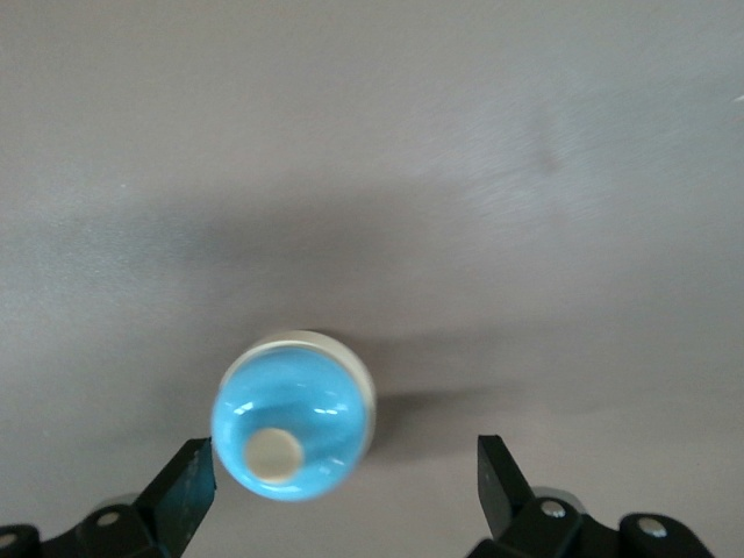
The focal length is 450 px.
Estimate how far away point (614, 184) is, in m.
0.172
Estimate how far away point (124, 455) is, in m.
0.201
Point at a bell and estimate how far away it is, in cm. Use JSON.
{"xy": [293, 415], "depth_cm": 15.7}
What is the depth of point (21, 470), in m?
0.205
